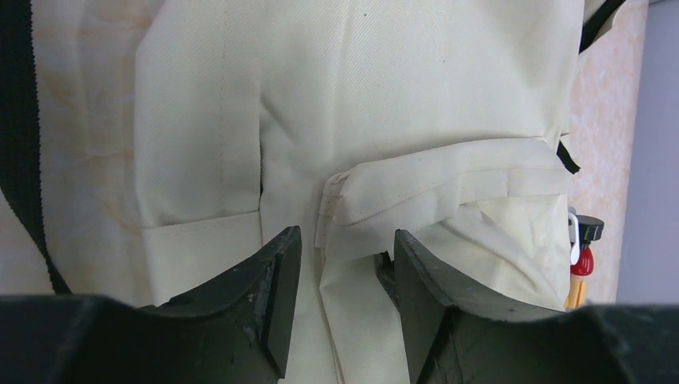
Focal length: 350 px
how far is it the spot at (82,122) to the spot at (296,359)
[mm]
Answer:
Around 142 millimeters, point to point.
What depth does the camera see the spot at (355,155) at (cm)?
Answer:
16.6 centimeters.
